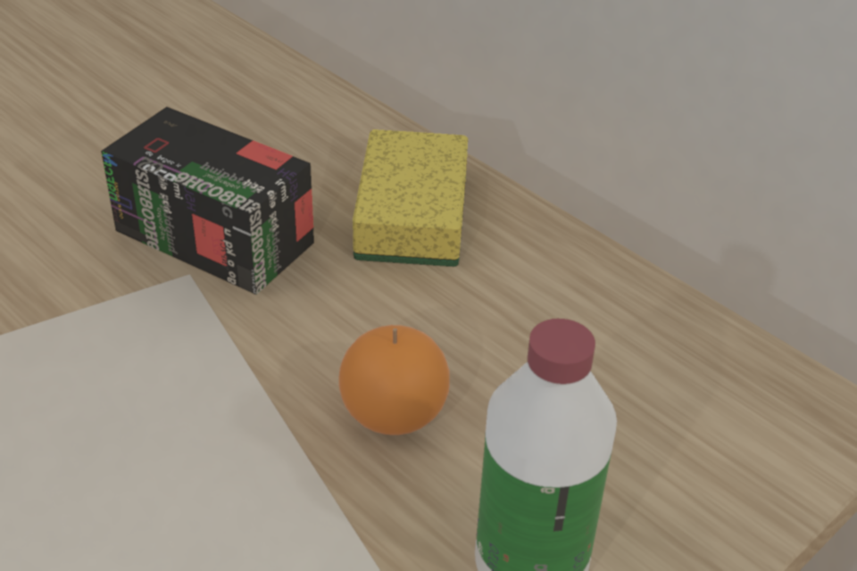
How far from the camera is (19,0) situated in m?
1.100

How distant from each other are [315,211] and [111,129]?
0.648ft

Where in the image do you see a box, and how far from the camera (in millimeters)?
(211,198), 764 millimeters

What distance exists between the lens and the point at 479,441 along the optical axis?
705 millimetres

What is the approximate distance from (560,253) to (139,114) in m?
0.368

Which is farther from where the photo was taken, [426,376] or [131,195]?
[131,195]

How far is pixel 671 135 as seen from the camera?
3.000 feet

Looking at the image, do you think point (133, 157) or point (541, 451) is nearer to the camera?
point (541, 451)

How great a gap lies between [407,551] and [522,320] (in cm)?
20.2

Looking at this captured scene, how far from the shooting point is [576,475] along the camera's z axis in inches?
21.79

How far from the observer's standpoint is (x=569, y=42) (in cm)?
95.0

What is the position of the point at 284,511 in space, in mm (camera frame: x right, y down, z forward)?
(-80, 126, 660)

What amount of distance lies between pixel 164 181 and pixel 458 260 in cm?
20.6

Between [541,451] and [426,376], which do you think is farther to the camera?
[426,376]

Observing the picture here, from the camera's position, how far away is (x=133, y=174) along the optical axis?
0.794 meters

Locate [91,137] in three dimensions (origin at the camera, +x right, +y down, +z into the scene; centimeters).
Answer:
(-26.5, -11.6, 93.3)

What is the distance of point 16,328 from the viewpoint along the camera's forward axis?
0.767 m

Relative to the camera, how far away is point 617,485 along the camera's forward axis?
0.682 metres
